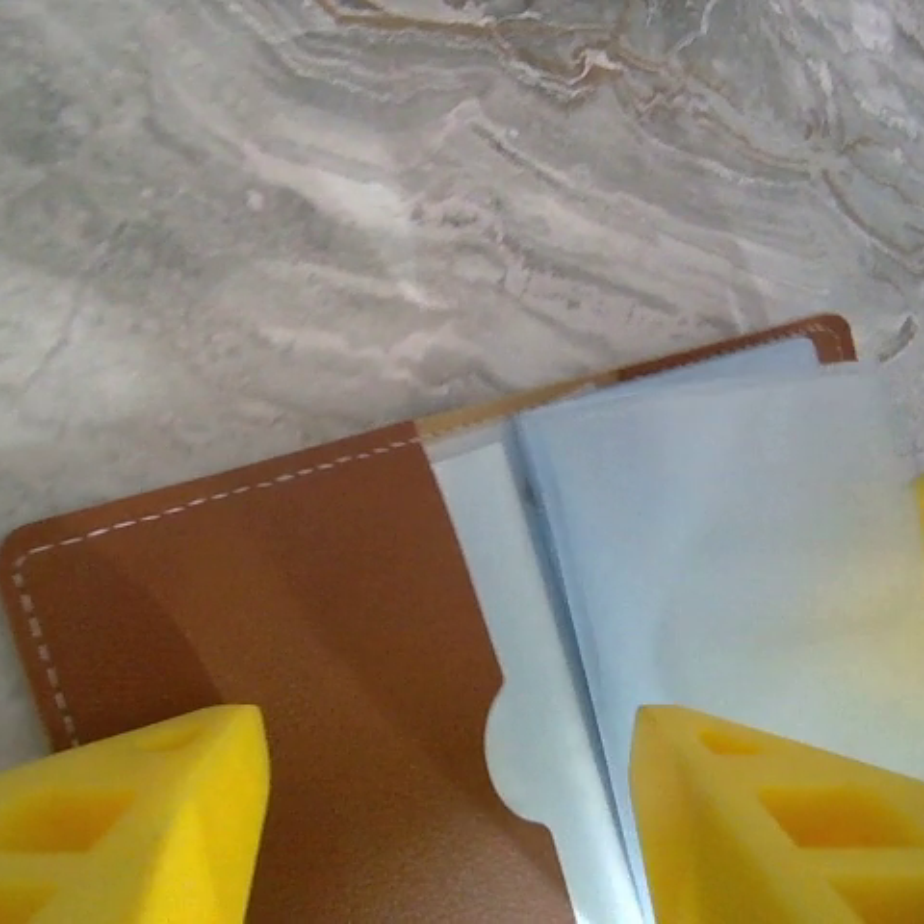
**gripper pushed 3 cm where it points... still short of the pale bluish card located at (736, 559)? (Y/N)**
Y

**Give me the depth of the card holder located at (293, 616). [centimetres] Roughly is fine.**
10 cm

**For the fingers to point straight at the card holder located at (293, 616), how much horizontal and vertical travel is needed (centimetres)? Roughly is fine.**
left: 2 cm / up: 1 cm

**Compute the lateral displacement of the pale bluish card located at (736, 559) from the center of the fingertips. [centimetres] Roughly is fine.**
right: 5 cm

